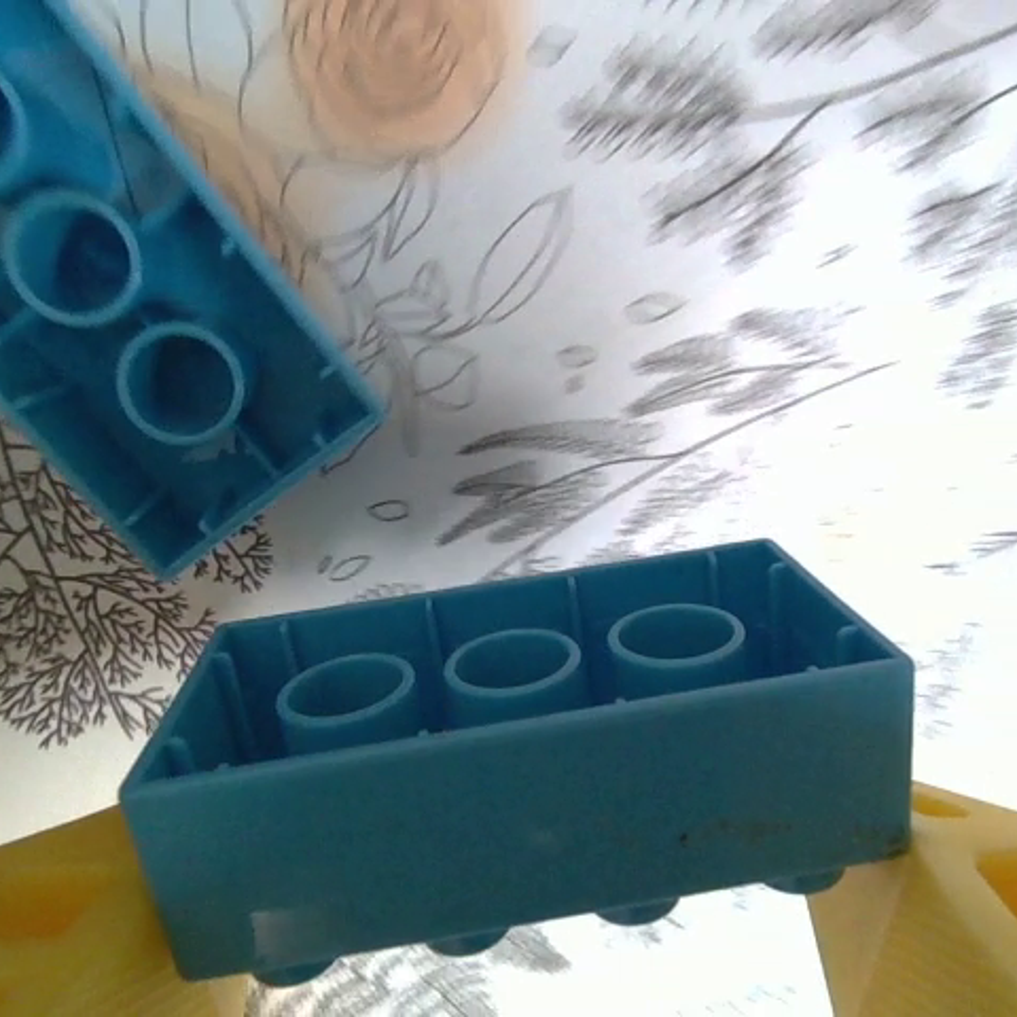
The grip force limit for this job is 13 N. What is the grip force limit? 13 N
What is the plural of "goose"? Geese
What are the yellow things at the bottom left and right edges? They are the gripper's fingers.
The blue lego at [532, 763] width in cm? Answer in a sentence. A grasp on the blue lego at [532, 763] requires a jaw opening of about 3.4 cm.
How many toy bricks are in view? There are two toy bricks in view.
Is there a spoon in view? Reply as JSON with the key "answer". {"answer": "no"}
